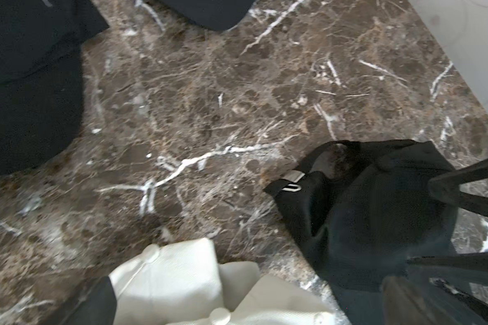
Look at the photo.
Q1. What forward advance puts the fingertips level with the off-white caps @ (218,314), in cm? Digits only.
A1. 5.6

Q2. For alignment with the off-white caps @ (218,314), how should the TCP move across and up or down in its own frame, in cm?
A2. left: 1.9 and down: 10.4

